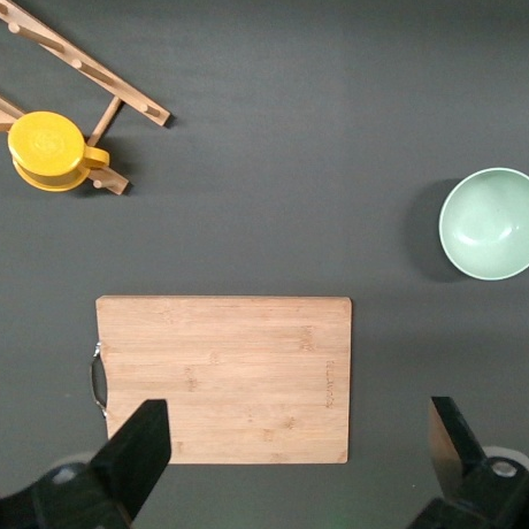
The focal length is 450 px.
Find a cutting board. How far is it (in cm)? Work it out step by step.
Location: (250, 373)
Edges: (105, 379), (348, 380)
Size in pixels = √((348 − 105)² + (380 − 379)²) = 243 px
Real size ≈ 32.7 cm
Depth = focal length × real size / size in pixels = 450 × 32.7 / 243 = 60.6 cm
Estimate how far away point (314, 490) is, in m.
0.643
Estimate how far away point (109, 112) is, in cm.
53.7
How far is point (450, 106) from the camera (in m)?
0.555
